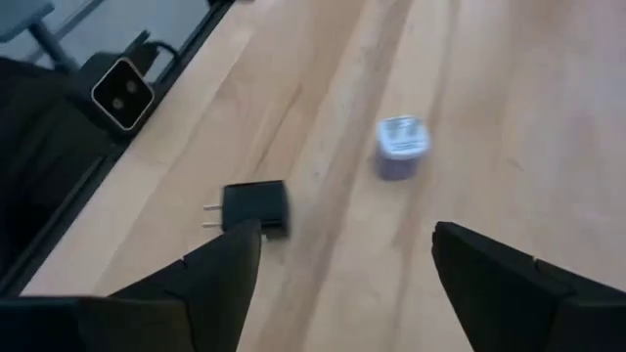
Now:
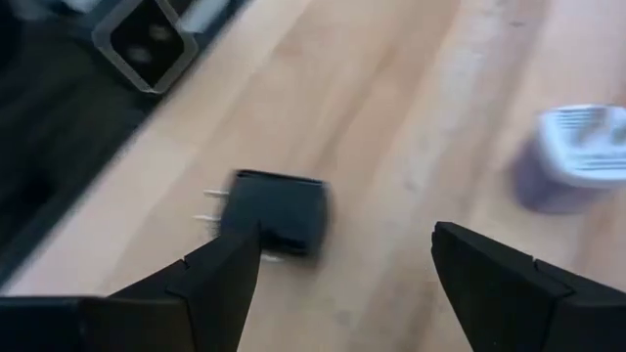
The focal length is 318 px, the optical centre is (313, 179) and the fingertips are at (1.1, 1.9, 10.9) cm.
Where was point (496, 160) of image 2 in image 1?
[366, 153]
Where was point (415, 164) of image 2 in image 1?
[317, 161]
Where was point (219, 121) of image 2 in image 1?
[182, 147]
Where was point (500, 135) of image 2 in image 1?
[367, 137]
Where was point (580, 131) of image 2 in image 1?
[393, 130]
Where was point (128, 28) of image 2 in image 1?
[110, 85]
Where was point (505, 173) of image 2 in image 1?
[371, 160]
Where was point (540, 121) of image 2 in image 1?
[377, 127]
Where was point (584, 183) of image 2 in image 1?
[398, 157]
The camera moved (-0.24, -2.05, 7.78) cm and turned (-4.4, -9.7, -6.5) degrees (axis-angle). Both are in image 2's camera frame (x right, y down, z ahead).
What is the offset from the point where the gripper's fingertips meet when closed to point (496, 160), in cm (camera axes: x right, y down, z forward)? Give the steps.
Same point in image 1: (366, 153)
Lens distortion: small
Corrected for the turn = (366, 153) rotated by (4.4, 9.7, 6.5) degrees = (428, 136)
Parallax in x = 428 − 496 = -68 px
Pixels from centre = 428 − 313 = 115 px
Depth = (focal length × move right − pixels from centre × move ahead) ÷ parallax = (318 × (-0.24) − 115 × 7.78) ÷ (-68) = (-76.32 − 894.7) ÷ (-68) = -971.02 ÷ (-68) = 14.3 cm
Right of the camera = (x − centre x) × depth ÷ focal length = (496 − 313) × 14.3 ÷ 318 = 8.2 cm
Down from the camera = (y − centre y) × depth ÷ focal length = (160 − 179) × 14.3 ÷ 318 = -0.9 cm
Offset = (right, down, depth) − fingertips = (8.2, -0.9, 14.3) − (1.1, 1.9, 10.9) = (7.1, -2.8, 3.4) cm
Would the fingertips close on that exact spot? no
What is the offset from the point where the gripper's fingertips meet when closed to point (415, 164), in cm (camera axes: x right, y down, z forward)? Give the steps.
Same point in image 1: (317, 161)
Lens distortion: small
Corrected for the turn = (317, 161) rotated by (4.4, 9.7, 6.5) degrees = (375, 140)
Parallax in x = 375 − 415 = -40 px
Pixels from centre = 375 − 313 = 62 px
Depth = (focal length × move right − pixels from centre × move ahead) ÷ parallax = (318 × (-0.24) − 62 × 7.78) ÷ (-40) = (-76.32 − 482.36) ÷ (-40) = -558.68 ÷ (-40) = 14.0 cm
Right of the camera = (x − centre x) × depth ÷ focal length = (415 − 313) × 14.0 ÷ 318 = 4.5 cm
Down from the camera = (y − centre y) × depth ÷ focal length = (164 − 179) × 14.0 ÷ 318 = -0.7 cm
Offset = (right, down, depth) − fingertips = (4.5, -0.7, 14.0) − (1.1, 1.9, 10.9) = (3.4, -2.6, 3.1) cm
Would the fingertips close on that exact spot? no
